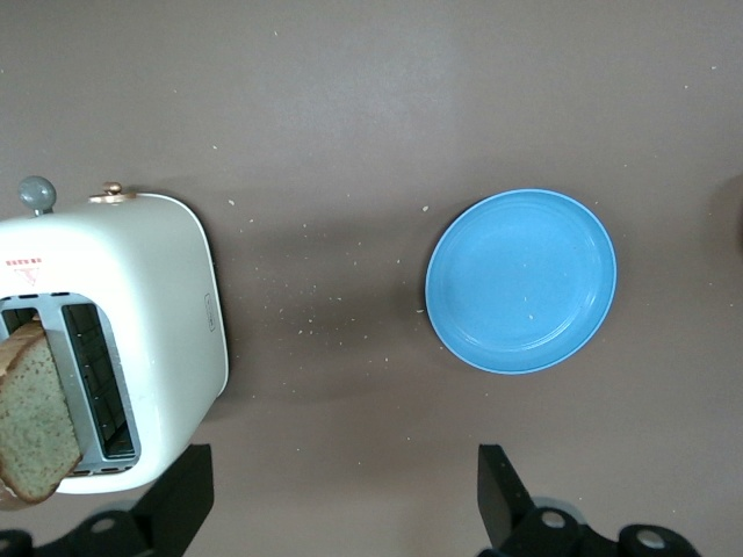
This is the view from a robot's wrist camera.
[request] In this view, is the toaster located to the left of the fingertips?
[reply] Yes
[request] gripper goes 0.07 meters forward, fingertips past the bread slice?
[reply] No
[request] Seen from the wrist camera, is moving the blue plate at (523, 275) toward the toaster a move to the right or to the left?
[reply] left
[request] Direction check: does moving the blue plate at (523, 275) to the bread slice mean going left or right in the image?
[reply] left
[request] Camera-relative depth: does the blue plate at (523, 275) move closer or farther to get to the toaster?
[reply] closer
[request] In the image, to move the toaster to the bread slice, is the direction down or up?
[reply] down
